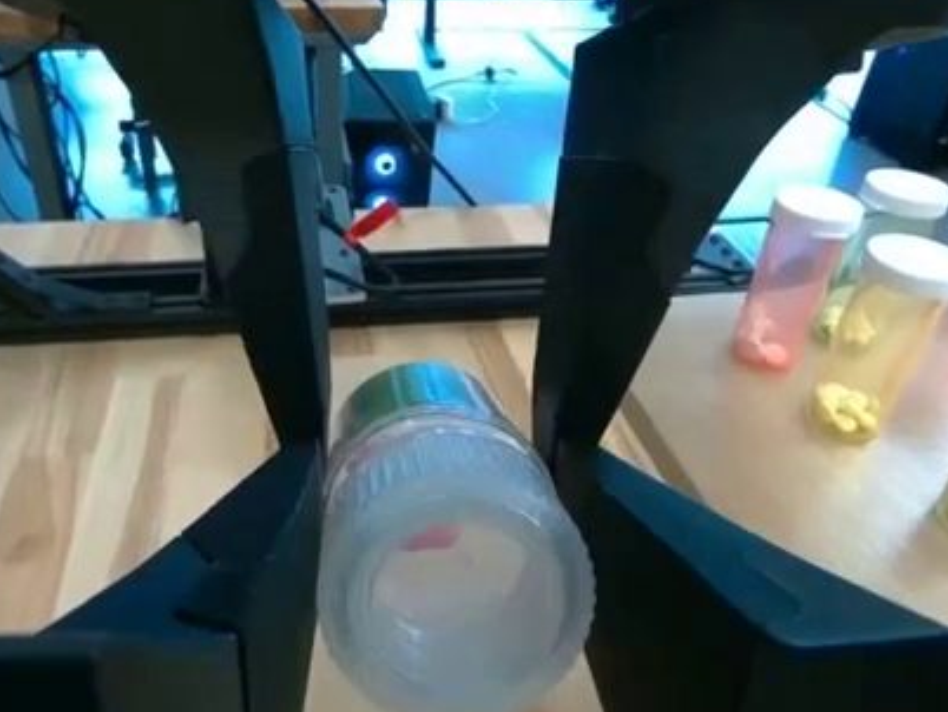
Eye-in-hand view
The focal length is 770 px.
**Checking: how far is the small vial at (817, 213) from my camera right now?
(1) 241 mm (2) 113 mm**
1

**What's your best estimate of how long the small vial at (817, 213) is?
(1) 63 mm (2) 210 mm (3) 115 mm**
1

